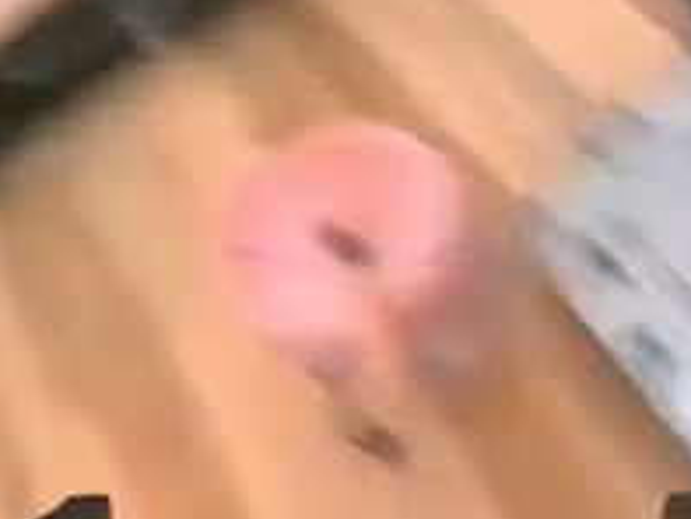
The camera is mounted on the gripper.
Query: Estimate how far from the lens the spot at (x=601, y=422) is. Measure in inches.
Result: Roughly 16.7 in.
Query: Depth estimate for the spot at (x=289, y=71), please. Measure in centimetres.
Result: Roughly 60.8 cm.
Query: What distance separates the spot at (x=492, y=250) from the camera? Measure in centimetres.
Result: Roughly 48.8 cm.
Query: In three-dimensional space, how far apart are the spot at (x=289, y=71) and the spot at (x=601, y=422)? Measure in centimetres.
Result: Roughly 27.4 cm.
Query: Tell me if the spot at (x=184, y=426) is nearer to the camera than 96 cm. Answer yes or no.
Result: Yes.
